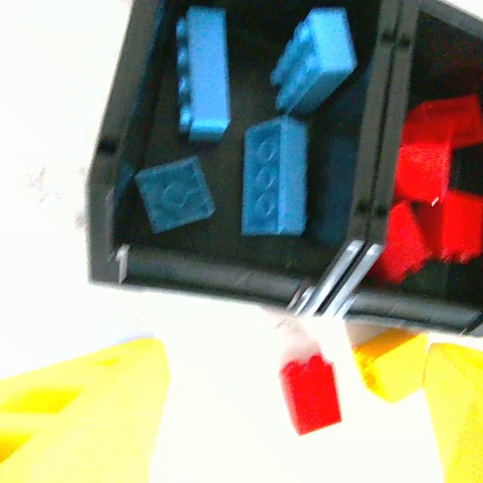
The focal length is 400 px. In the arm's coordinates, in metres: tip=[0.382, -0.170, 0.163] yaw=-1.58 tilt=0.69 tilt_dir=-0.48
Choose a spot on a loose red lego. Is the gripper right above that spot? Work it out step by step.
Loose red lego: at (311, 394)
Spot straight below the gripper: (210, 307)
Error right in the picture ~ 0.060 m
Error up in the picture ~ -0.051 m
Picture right, in the arm's axes = (cos(yaw), sin(yaw)) = (cos(-1.58), sin(-1.58)) = (-0.009, -1.000)
Picture up, in the arm's axes = (-sin(yaw), cos(yaw)) = (1.000, -0.009)
Move = error right * picture right + error up * picture up = 0.060 * (-0.009, -1.000) + (-0.051) * (1.000, -0.009) = (-0.052, -0.060) m
Target = tip + move = (0.382, -0.170) + (-0.052, -0.060) = (0.330, -0.230) m
Length of the move = sqrt((-0.052)**2 + (-0.060)**2) = 0.079 m
Lined up (within 0.02 m)? 0.079 >= 0.02, so no
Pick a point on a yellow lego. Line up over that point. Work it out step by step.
Yellow lego: at (392, 364)
Spot straight below the gripper: (210, 307)
Error right in the picture ~ 0.107 m
Error up in the picture ~ -0.033 m
Picture right, in the arm's axes = (cos(yaw), sin(yaw)) = (cos(-1.58), sin(-1.58)) = (-0.009, -1.000)
Picture up, in the arm's axes = (-sin(yaw), cos(yaw)) = (1.000, -0.009)
Move = error right * picture right + error up * picture up = 0.107 * (-0.009, -1.000) + (-0.033) * (1.000, -0.009) = (-0.034, -0.107) m
Target = tip + move = (0.382, -0.170) + (-0.034, -0.107) = (0.348, -0.277) m
Length of the move = sqrt((-0.034)**2 + (-0.107)**2) = 0.112 m
Lined up to begin with (within 0.02 m)? 0.112 >= 0.02, so no
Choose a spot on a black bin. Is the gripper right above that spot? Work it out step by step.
Black bin: at (455, 181)
Spot straight below the gripper: (210, 307)
Error right in the picture ~ 0.179 m
Error up in the picture ~ 0.093 m
Picture right, in the arm's axes = (cos(yaw), sin(yaw)) = (cos(-1.58), sin(-1.58)) = (-0.009, -1.000)
Picture up, in the arm's axes = (-sin(yaw), cos(yaw)) = (1.000, -0.009)
Move = error right * picture right + error up * picture up = 0.179 * (-0.009, -1.000) + 0.093 * (1.000, -0.009) = (0.091, -0.180) m
Target = tip + move = (0.382, -0.170) + (0.091, -0.180) = (0.473, -0.350) m
Length of the move = sqrt(0.091**2 + (-0.180)**2) = 0.202 m
Lined up (within 0.02 m)? 0.202 >= 0.02, so no
